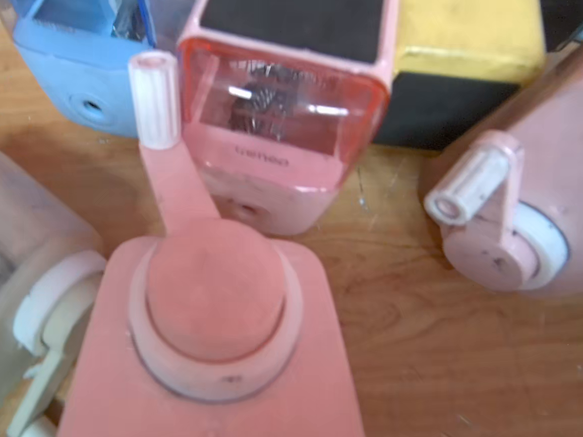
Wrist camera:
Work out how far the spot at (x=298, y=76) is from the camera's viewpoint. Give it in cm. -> Roughly 8.8 cm
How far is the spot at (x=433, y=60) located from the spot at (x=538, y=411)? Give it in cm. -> Roughly 12.5 cm
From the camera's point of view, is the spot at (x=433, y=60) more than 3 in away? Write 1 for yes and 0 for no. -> 1
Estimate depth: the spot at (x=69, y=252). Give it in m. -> Roughly 0.097 m
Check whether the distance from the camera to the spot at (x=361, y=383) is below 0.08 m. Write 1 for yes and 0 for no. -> 0
